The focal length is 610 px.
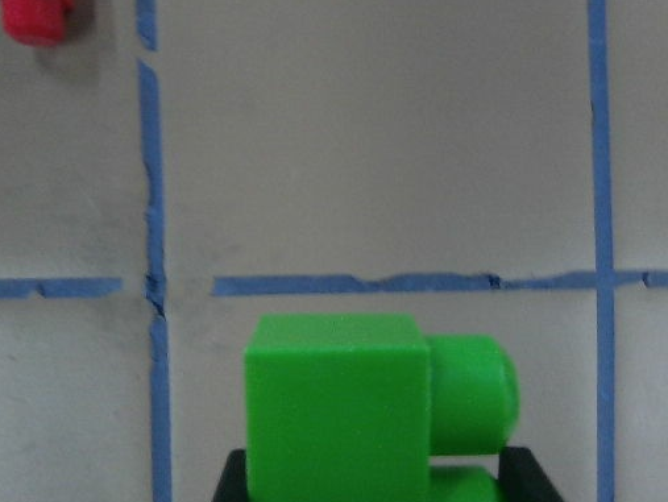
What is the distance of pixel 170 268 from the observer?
1.031 feet

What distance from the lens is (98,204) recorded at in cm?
31.1

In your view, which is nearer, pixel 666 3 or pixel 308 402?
pixel 308 402

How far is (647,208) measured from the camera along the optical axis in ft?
1.087

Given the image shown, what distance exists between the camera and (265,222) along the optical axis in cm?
31.7

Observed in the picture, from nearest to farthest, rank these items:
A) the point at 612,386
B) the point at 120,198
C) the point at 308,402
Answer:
the point at 308,402 → the point at 120,198 → the point at 612,386

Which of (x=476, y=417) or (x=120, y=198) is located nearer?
(x=476, y=417)

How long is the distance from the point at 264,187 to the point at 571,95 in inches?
6.69

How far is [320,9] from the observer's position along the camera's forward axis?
12.47 inches

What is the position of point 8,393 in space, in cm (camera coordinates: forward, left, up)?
(31.0, 16.5, -7.2)

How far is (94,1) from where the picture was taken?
309 mm

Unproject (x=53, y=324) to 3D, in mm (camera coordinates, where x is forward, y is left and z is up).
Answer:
(311, 143, -38)

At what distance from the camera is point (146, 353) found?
314mm

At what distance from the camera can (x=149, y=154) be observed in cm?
31.2

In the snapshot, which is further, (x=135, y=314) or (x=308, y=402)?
(x=135, y=314)

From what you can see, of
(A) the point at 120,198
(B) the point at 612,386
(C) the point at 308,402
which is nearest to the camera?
(C) the point at 308,402

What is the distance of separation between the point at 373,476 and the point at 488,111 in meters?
0.238

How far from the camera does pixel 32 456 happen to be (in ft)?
1.021

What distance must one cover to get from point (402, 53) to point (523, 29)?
0.066 meters

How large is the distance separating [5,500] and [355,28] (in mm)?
301

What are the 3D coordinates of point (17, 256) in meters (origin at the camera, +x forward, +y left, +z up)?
(0.309, 0.160, -0.003)

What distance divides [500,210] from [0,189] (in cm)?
25.6
